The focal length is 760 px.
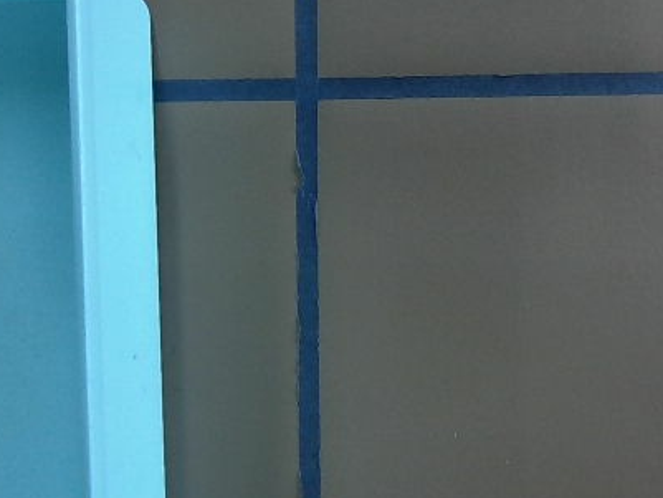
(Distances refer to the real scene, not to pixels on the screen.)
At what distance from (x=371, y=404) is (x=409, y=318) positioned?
0.146ft

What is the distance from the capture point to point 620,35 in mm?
339

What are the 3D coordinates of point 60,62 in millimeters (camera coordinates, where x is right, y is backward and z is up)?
(-125, -359, 87)

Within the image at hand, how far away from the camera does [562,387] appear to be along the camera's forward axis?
0.35m

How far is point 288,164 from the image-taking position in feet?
1.17

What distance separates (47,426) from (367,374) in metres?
0.15

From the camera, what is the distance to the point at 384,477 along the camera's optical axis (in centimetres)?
36.2

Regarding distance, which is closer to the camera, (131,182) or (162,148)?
(131,182)

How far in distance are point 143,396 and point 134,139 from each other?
0.350 feet

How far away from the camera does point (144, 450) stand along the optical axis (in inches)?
12.92

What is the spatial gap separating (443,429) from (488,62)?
6.77 inches

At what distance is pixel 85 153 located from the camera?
261 millimetres

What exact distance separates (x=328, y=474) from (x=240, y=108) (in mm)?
177

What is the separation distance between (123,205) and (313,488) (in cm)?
16.2

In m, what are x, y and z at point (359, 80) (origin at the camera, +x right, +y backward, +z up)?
(0.013, -0.351, 0.078)

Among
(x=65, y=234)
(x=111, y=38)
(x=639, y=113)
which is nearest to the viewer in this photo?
(x=111, y=38)

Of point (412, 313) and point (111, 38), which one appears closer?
point (111, 38)

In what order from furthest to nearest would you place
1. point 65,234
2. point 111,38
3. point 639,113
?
point 65,234, point 639,113, point 111,38

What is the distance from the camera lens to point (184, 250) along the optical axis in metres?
0.36

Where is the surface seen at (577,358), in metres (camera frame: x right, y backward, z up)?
(0.114, -0.351, -0.051)

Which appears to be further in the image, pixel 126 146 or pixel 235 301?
pixel 235 301

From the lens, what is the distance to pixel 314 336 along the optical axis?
0.36 meters

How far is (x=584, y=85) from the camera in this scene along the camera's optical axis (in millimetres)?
342
